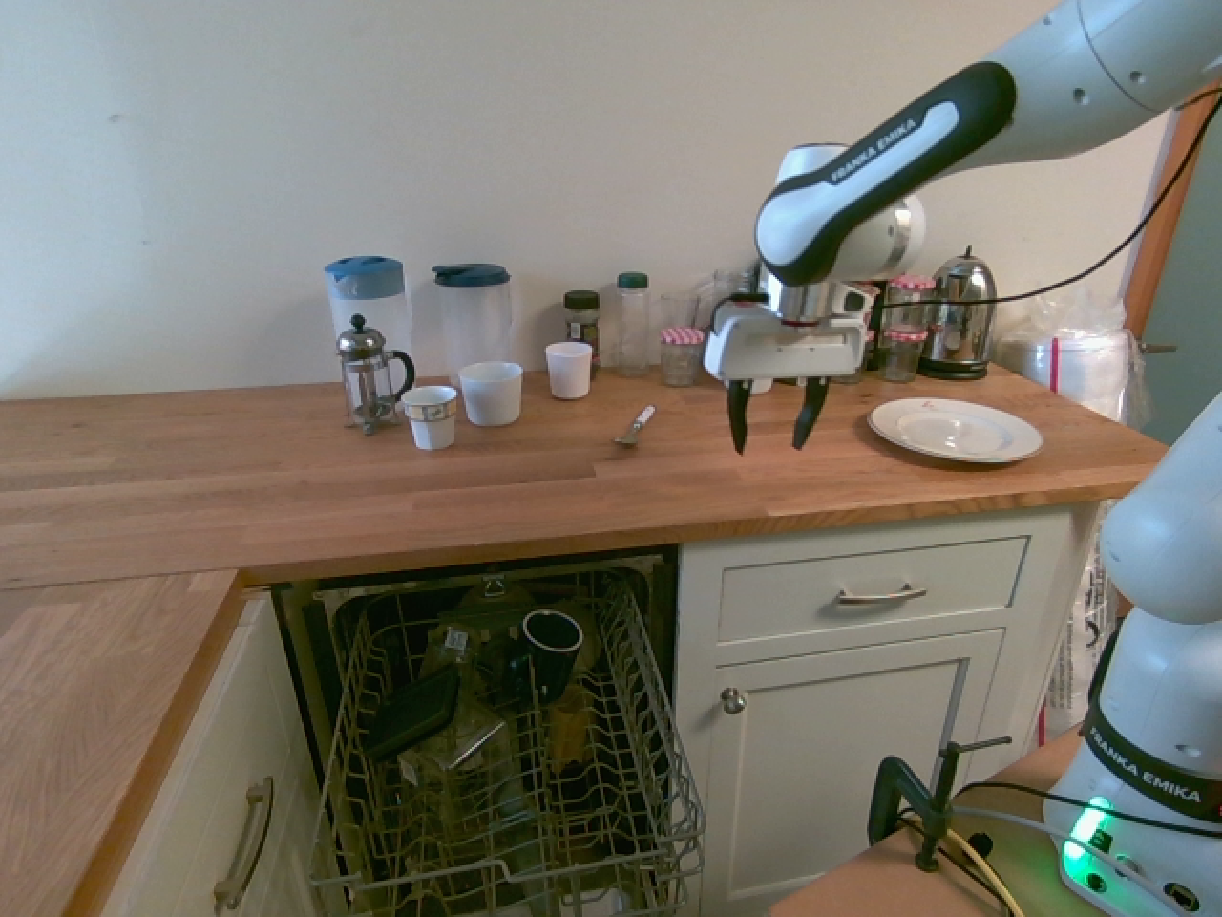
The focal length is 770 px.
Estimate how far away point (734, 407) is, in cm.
91.6
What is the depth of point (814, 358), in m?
0.901
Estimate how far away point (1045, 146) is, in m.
0.582
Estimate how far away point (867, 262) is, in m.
0.733
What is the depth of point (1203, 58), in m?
0.501
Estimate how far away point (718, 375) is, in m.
0.868
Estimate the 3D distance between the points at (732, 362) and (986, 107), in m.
0.361
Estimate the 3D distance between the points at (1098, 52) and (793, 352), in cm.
40.8
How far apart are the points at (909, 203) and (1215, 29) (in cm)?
27.6
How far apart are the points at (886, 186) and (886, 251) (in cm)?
11.3
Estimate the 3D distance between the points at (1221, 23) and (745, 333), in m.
0.462
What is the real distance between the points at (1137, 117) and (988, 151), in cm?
9.7
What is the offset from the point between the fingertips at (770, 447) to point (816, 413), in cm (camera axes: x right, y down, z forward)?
5.4, -4.2, -1.0
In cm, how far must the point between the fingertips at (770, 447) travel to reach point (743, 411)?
7.7
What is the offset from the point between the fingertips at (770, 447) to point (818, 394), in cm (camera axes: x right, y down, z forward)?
5.4, -6.5, -2.1
